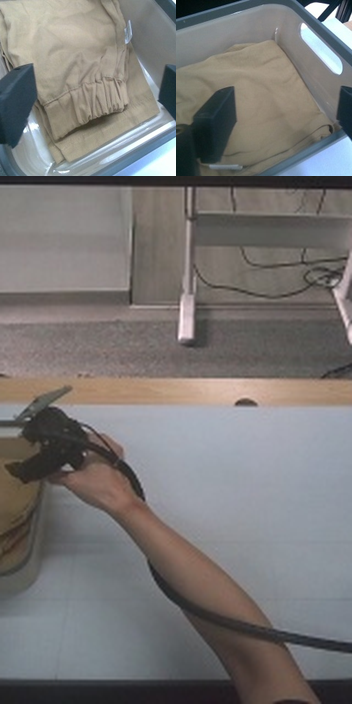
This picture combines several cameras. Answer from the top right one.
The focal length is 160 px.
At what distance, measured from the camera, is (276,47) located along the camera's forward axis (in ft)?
0.77

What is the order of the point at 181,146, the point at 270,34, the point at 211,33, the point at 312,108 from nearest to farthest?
the point at 181,146 < the point at 312,108 < the point at 211,33 < the point at 270,34

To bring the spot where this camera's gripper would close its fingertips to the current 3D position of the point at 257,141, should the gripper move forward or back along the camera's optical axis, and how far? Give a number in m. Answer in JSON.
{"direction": "forward", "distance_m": 0.056}

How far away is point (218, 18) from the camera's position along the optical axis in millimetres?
203

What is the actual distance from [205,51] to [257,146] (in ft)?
0.49

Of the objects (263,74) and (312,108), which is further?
(263,74)

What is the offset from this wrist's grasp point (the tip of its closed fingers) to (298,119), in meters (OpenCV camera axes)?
(0.024, 0.030, 0.070)

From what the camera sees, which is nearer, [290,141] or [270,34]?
[290,141]

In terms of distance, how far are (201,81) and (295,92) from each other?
11.6 centimetres

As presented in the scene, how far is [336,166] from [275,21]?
204mm

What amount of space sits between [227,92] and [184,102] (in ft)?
0.35

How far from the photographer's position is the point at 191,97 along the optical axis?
178 mm

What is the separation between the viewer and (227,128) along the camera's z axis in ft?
0.29

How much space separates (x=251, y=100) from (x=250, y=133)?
0.04m

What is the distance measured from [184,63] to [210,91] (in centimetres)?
7.2

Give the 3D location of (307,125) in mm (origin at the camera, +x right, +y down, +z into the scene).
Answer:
(49, 42, 177)

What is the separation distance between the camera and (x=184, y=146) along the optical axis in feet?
0.19

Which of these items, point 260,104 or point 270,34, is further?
point 270,34

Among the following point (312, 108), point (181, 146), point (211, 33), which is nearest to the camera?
point (181, 146)

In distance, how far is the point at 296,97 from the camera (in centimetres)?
20.1

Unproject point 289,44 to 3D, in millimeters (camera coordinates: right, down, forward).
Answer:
(38, -65, 234)

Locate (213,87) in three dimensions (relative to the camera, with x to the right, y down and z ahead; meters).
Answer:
(-0.060, 0.000, 0.194)

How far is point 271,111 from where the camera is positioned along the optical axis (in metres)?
0.19

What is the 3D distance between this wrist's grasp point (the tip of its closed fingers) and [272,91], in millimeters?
93

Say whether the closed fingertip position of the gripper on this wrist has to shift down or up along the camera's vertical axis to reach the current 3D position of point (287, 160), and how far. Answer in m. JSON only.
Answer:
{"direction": "down", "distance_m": 0.038}

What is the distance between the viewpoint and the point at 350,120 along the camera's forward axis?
0.08 metres

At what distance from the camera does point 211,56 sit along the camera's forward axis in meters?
0.22
